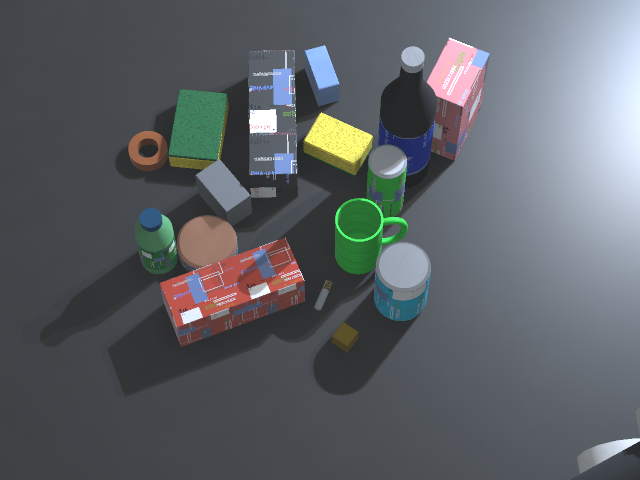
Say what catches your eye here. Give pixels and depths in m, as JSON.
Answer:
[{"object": "sponge", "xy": [198, 129], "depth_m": 2.350}, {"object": "box", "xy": [233, 291], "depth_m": 2.203}]

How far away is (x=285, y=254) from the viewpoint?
2.23m

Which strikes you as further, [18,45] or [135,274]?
[18,45]

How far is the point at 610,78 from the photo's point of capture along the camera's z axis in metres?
2.43

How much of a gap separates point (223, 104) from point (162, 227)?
25.5 cm

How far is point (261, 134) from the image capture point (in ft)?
7.57

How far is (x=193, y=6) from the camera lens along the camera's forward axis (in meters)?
2.48

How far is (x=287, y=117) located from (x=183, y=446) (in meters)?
0.49

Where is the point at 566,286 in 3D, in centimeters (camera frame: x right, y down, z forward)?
(34.7, 6.5, 228.4)

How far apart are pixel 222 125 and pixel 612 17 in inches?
24.54

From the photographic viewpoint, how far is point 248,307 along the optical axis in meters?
2.22

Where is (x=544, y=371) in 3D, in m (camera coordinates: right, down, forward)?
(0.308, 0.181, 2.230)

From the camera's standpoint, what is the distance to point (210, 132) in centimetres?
234.8

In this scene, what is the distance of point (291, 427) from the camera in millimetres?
2196

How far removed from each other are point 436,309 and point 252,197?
313mm

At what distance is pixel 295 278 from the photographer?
221.1 centimetres
